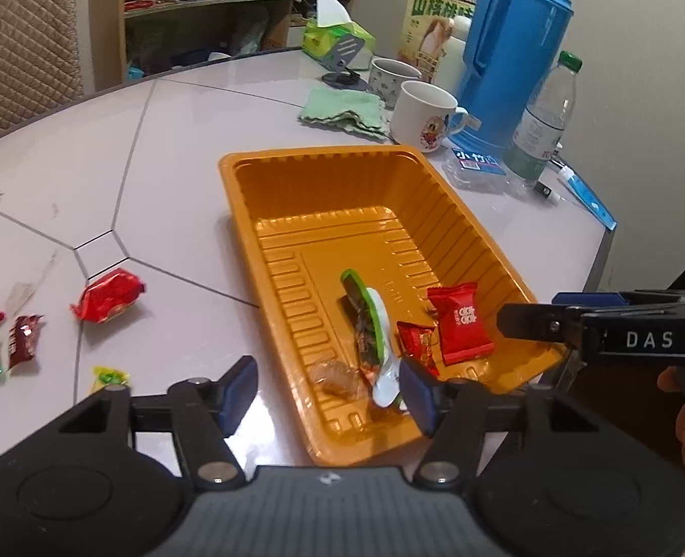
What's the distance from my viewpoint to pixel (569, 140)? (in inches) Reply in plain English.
The camera is separated from pixel (569, 140) by 36.1 in.
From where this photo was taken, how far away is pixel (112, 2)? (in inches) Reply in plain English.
Looking through the camera, pixel (112, 2) is about 26.7 in away.
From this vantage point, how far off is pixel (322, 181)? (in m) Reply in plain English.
Pixel (322, 181) appears at a camera distance of 0.371 m.
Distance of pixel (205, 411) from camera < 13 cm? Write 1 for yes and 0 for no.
1
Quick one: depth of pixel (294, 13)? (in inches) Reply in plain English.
Relative to the camera, pixel (294, 13) sits at a depth of 43.0 in.
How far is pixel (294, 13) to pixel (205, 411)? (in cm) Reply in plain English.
The distance from pixel (294, 13) to pixel (205, 411) is 140.5 cm.
